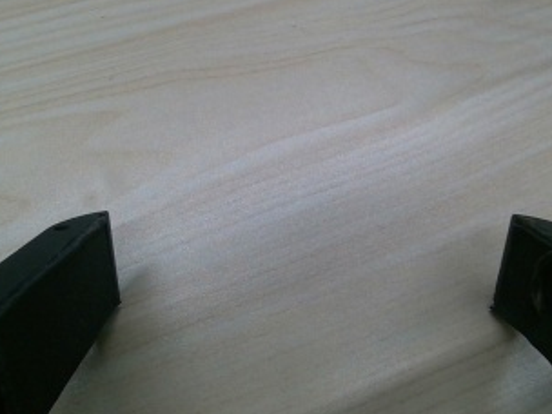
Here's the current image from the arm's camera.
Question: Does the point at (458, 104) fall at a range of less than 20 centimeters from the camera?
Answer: Yes.

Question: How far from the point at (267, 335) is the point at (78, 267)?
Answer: They're about 4.9 centimeters apart.

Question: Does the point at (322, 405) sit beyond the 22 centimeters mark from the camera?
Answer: No.

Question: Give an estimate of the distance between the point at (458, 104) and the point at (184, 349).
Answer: I get 11.4 centimeters.

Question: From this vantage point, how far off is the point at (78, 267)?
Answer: Estimated at 7.6 centimeters.

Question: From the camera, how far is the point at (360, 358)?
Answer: The depth is 9.9 centimeters.

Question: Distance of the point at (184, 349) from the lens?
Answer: 9.9 centimeters or so.

